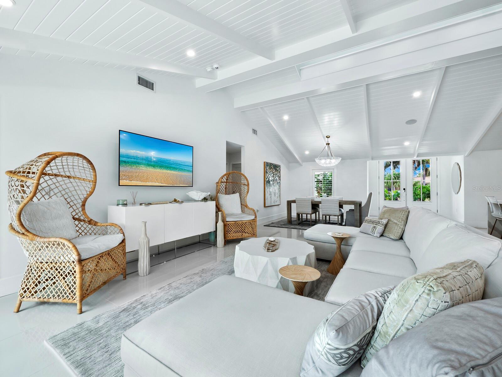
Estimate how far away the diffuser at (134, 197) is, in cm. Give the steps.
Edges: (134, 191), (134, 206)
Actual size: about 23.0 cm
Size in pixels = 206 - 191 = 15 px
Focal length: about 200 px
Depth = focal length * actual size / size in pixels = 200 * 23.0 / 15 = 306.7 cm
